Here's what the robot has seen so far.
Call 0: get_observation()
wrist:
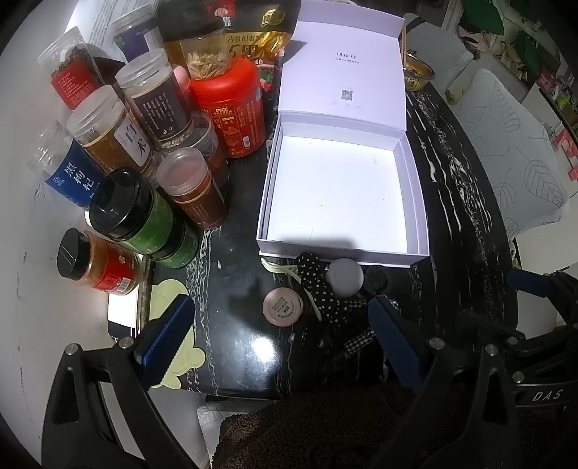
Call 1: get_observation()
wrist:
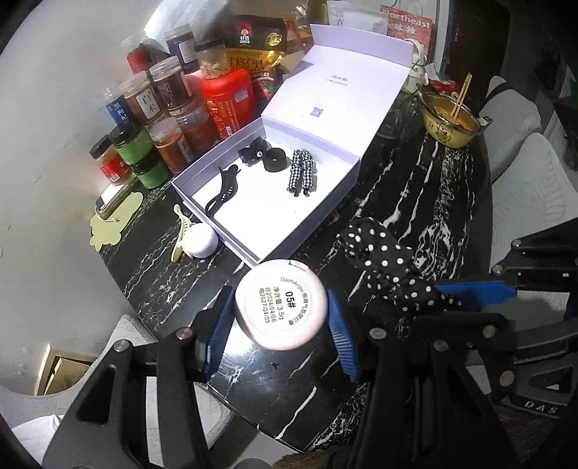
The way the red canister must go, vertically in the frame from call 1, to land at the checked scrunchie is down.
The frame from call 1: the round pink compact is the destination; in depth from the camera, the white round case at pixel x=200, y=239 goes closer
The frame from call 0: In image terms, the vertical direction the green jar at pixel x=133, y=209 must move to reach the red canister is up.
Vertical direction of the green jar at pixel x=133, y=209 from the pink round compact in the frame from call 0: up
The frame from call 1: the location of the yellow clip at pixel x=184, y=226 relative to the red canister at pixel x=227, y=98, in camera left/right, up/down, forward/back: 0.065 m to the left, 0.235 m down and 0.008 m forward
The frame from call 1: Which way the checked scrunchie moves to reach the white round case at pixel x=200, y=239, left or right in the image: left.
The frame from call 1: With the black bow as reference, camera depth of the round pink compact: closer.
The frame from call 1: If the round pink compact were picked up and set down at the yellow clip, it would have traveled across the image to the left.
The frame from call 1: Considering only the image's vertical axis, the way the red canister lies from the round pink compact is up.
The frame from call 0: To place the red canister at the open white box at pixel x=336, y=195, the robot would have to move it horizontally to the right in the image.
